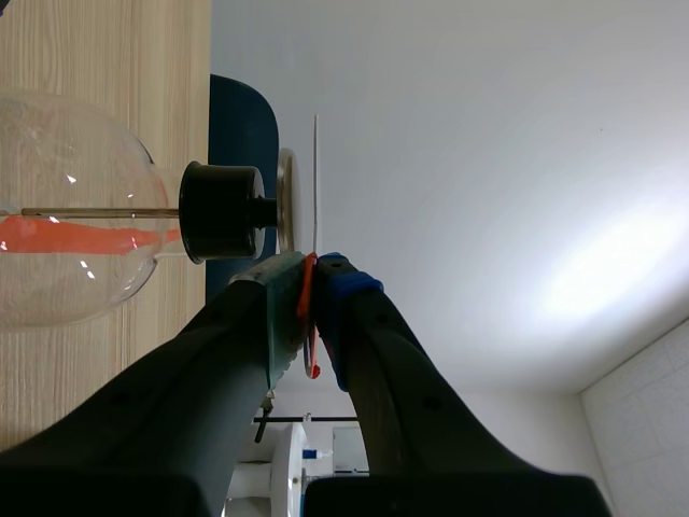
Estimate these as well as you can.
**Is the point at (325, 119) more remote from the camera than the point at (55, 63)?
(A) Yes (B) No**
A

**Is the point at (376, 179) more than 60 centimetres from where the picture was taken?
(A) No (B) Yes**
B

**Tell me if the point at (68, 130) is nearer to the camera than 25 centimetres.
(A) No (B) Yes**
B

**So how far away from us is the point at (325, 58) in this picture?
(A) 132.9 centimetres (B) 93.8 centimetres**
B

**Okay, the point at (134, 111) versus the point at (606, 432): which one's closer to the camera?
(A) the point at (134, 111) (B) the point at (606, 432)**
A

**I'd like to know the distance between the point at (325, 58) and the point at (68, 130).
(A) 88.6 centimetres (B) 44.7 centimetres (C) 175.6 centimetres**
A

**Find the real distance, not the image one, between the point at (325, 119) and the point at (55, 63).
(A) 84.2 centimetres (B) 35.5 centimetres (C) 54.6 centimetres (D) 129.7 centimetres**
A

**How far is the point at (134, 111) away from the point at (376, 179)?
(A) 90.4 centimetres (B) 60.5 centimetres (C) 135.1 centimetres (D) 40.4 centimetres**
A

